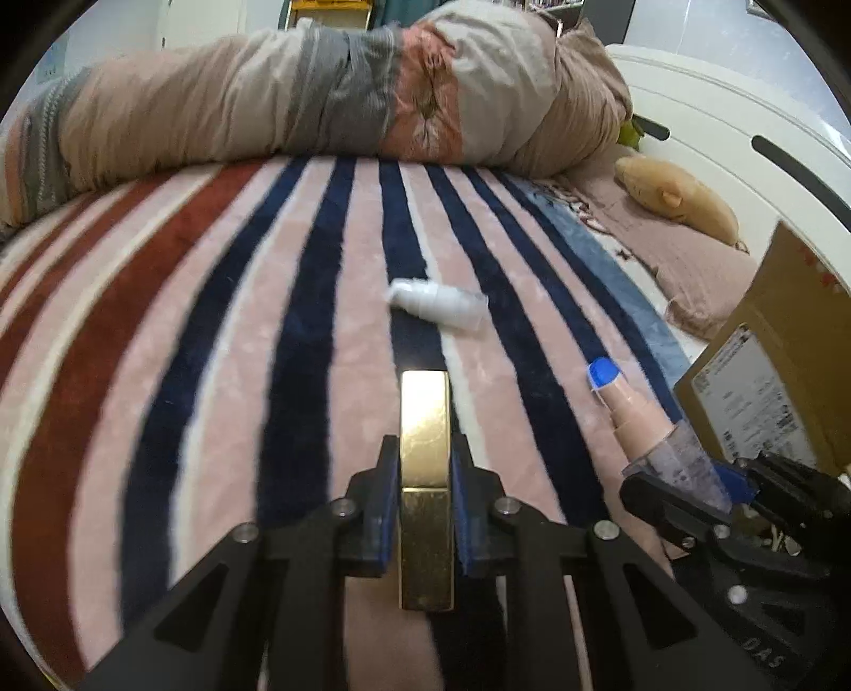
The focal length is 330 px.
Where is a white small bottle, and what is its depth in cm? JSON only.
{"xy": [439, 304], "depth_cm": 19.7}
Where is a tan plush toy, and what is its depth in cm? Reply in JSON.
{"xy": [676, 197], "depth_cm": 33.3}
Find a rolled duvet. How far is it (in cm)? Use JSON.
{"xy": [346, 96], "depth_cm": 33.6}
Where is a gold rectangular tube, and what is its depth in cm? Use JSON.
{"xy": [426, 468], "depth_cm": 11.1}
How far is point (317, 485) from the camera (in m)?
0.125
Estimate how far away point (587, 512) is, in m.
0.138
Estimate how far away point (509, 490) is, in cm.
14.1
